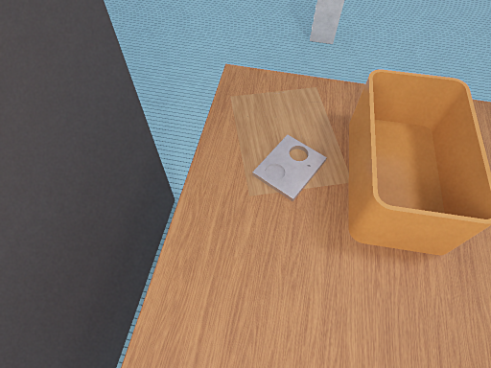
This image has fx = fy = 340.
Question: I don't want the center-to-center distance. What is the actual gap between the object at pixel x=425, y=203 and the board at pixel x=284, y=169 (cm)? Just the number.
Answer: 5.0

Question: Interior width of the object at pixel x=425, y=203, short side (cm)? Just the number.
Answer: 17.8

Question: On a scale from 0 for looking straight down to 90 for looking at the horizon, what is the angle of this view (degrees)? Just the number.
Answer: 31

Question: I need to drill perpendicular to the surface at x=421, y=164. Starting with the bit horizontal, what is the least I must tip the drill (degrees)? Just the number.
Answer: 90

